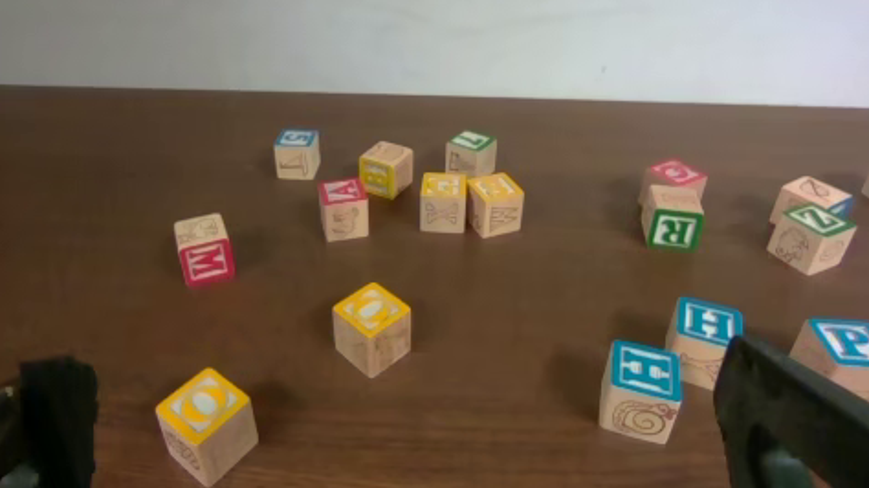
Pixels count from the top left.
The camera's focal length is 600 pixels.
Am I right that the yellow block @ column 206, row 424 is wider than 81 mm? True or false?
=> false
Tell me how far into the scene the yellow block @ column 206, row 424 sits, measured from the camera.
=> approximately 25.2 cm
